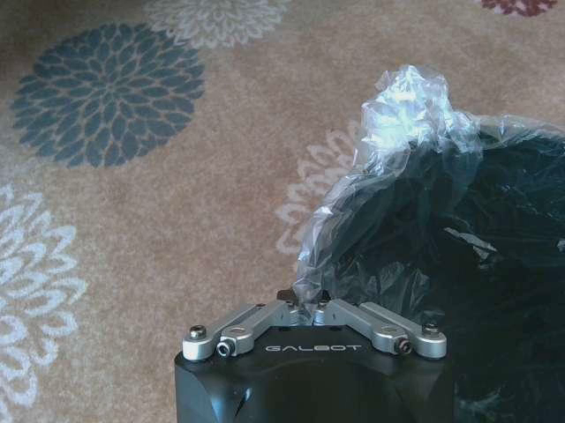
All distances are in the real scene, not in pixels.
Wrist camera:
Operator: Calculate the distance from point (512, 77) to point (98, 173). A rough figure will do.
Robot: Roughly 32 inches.
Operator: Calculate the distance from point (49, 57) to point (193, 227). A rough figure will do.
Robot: Roughly 20 inches.
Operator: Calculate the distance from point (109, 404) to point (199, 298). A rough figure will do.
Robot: Roughly 7 inches.
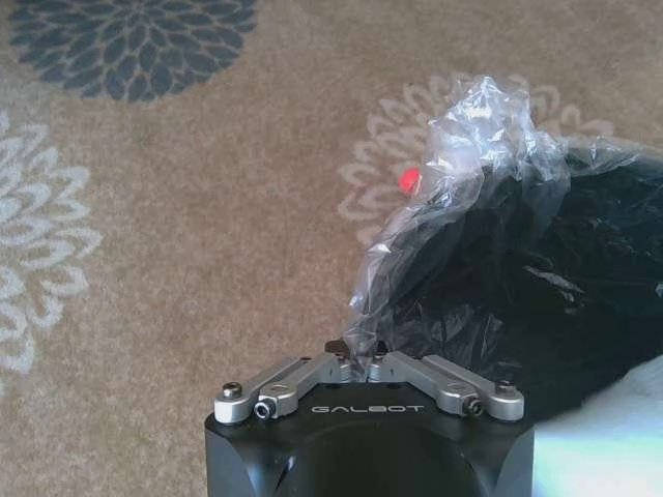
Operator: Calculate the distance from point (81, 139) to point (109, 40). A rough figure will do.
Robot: Roughly 7 inches.
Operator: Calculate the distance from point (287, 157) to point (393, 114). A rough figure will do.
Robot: Roughly 7 inches.
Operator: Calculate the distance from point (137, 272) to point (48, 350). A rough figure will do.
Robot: Roughly 5 inches.
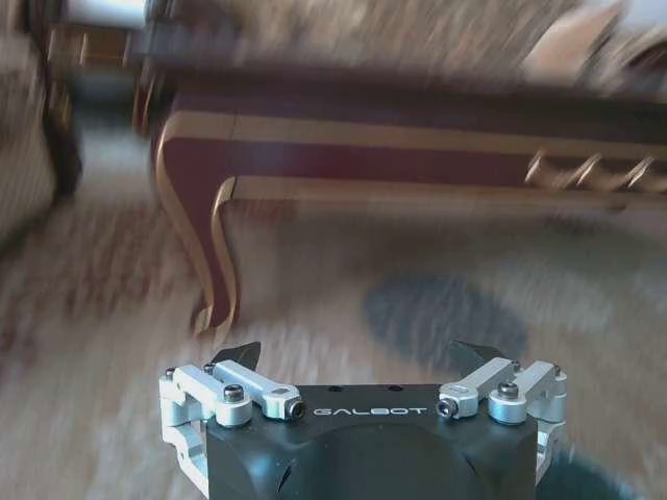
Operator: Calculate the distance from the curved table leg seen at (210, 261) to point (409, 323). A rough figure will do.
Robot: Roughly 17 inches.
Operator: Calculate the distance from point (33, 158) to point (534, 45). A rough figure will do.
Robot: Roughly 94 inches.
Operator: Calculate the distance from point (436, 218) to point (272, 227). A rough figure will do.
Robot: Roughly 22 inches.
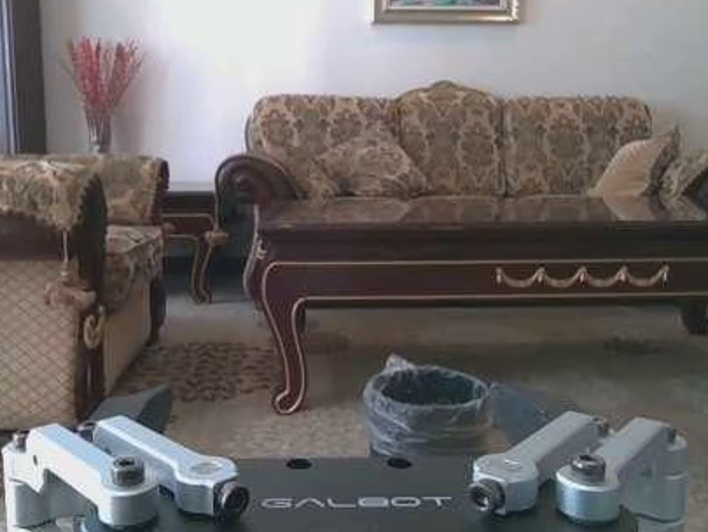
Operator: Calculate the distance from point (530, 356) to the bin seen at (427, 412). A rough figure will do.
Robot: Roughly 49 inches.
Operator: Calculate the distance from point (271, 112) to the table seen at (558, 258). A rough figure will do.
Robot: Roughly 79 inches.
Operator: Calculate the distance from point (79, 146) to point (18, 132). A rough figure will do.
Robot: Roughly 16 inches.
